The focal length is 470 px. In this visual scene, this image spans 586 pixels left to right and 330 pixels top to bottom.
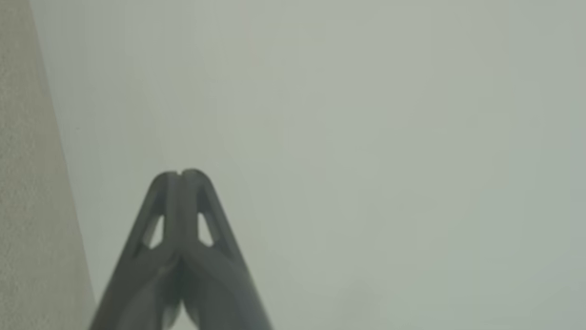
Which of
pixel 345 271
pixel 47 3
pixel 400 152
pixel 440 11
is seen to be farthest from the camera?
pixel 345 271

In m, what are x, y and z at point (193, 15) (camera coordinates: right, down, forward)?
(-0.123, -0.188, 0.571)

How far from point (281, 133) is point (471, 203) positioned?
0.34 m

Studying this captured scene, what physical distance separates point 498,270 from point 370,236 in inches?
10.18

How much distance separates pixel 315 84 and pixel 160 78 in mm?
213

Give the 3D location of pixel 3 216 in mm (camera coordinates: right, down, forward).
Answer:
(-179, 33, 264)

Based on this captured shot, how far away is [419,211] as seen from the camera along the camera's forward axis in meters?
0.82

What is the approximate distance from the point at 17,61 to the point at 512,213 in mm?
790

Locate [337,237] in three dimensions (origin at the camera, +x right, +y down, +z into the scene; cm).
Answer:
(7.4, 12.4, 83.4)

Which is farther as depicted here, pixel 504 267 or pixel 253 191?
pixel 504 267

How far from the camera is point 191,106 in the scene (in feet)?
2.13

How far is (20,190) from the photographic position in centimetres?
28.9

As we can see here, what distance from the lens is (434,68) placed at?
26.22 inches

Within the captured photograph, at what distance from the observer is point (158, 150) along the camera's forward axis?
0.69m

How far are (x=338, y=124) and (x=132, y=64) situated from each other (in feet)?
1.00

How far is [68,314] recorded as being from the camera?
0.38 metres

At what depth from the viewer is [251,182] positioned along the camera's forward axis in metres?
0.74

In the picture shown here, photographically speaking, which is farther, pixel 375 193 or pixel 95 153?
pixel 375 193

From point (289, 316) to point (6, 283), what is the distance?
0.74m

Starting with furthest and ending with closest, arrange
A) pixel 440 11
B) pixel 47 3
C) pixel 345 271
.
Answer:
pixel 345 271
pixel 440 11
pixel 47 3

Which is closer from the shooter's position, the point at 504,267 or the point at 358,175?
the point at 358,175

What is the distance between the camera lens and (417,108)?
2.295ft

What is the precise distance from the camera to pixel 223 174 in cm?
72.5
